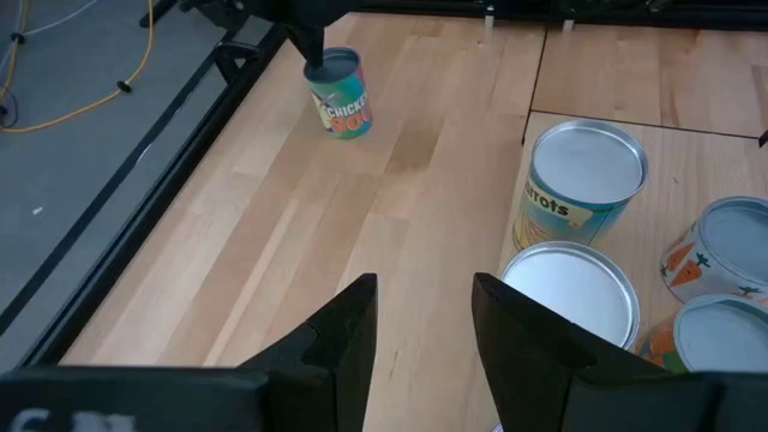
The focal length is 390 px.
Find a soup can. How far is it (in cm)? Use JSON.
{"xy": [337, 82], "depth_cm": 41.6}
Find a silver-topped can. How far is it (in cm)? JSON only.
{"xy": [715, 257], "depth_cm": 24.1}
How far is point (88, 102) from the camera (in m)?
2.27
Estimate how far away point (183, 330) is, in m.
0.38
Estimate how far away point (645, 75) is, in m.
0.47
